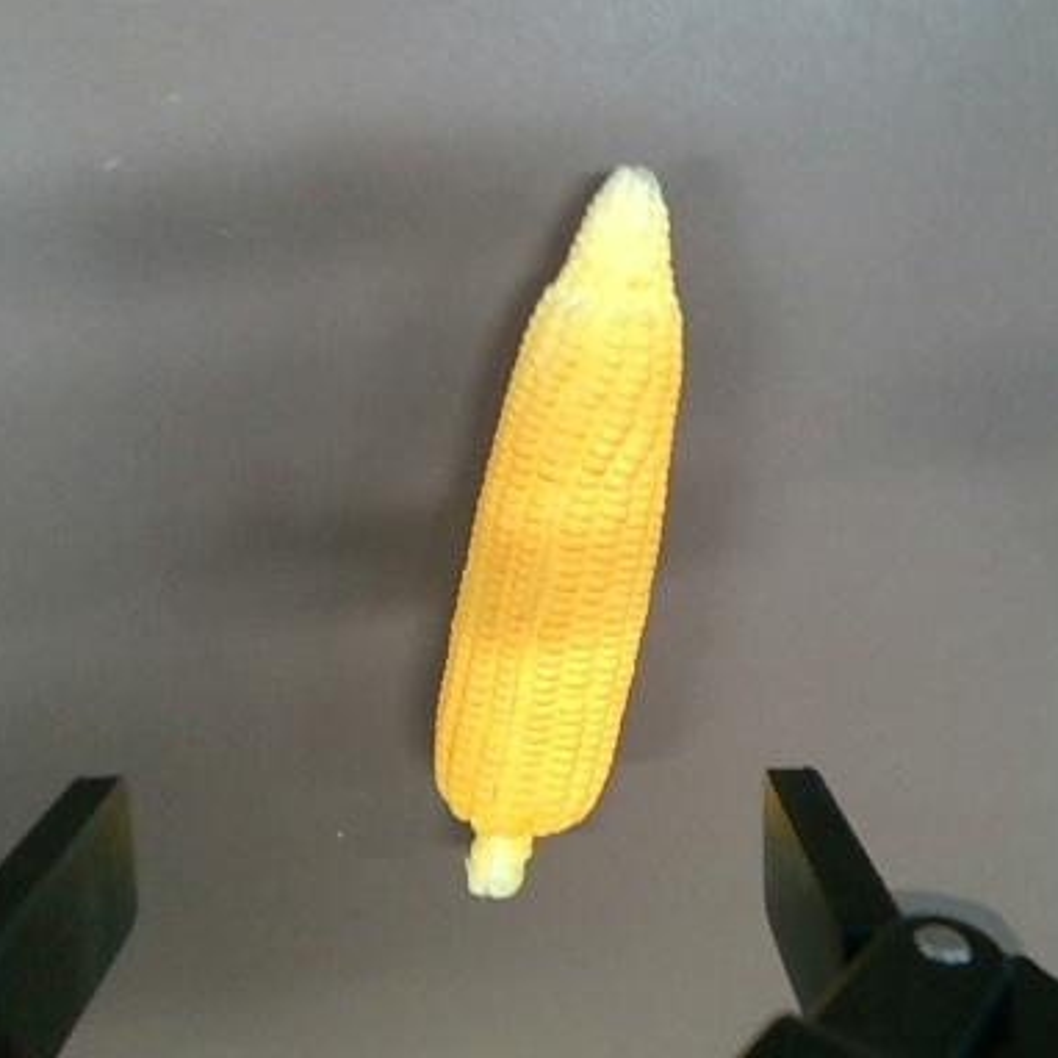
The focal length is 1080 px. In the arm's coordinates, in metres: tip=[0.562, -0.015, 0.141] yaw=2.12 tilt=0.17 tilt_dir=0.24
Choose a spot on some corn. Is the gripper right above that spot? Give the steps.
Corn: at (566, 530)
Going straight down, the gripper lands at: (497, 514)
Error right in the image ≈ 0.018 m
Error up in the image ≈ -0.002 m
Image right, in the arm's axes = (cos(yaw), sin(yaw)) = (cos(2.12), sin(2.12)) = (-0.522, 0.853)
Image up, in the arm's axes = (-sin(yaw), cos(yaw)) = (-0.853, -0.522)
Move = error right * image right + error up * image up = 0.018 * (-0.522, 0.853) + (-0.002) * (-0.853, -0.522) = (-0.008, 0.016) m
Target = tip + move = (0.562, -0.015) + (-0.008, 0.016) = (0.554, 0.001) m
Length of the move = sqrt((-0.008)^2 + 0.016^2) = 0.018 m
Lined up (within 0.02 m)? 0.018 < 0.02, so yes
